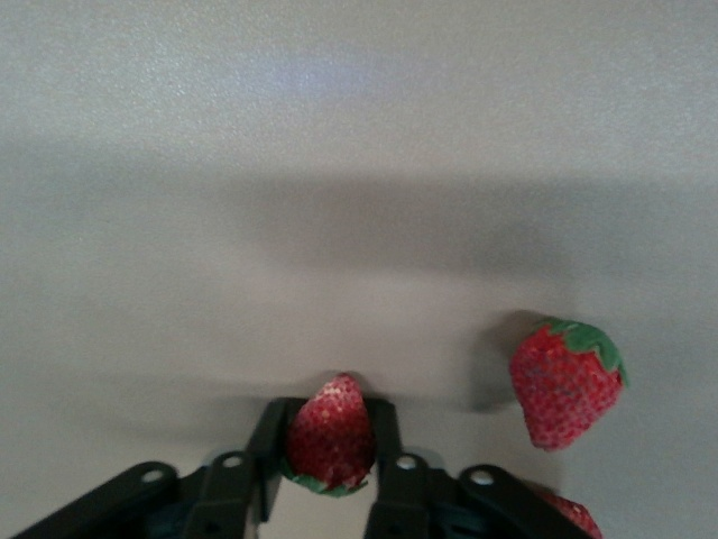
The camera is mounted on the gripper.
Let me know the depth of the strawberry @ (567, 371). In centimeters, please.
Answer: 12.6 cm
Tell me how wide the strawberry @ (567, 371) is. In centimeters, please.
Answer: 3.5 cm
